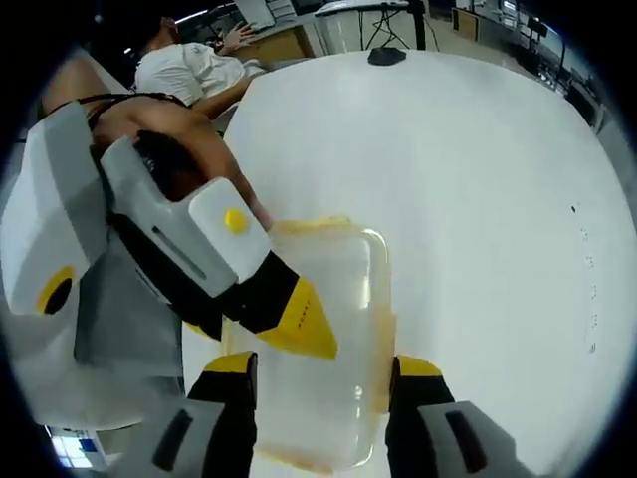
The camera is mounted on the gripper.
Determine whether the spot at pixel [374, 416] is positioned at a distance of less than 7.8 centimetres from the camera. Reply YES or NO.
NO.
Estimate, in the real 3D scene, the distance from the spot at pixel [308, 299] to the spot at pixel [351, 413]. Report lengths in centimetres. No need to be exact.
Approximately 16 centimetres.
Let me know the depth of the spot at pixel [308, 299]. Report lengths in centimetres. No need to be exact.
Approximately 9 centimetres.
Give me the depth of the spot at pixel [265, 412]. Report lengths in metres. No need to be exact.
Approximately 0.18 metres.
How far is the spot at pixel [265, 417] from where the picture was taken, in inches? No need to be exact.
Approximately 7 inches.
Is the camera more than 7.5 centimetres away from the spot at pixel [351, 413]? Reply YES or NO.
YES.
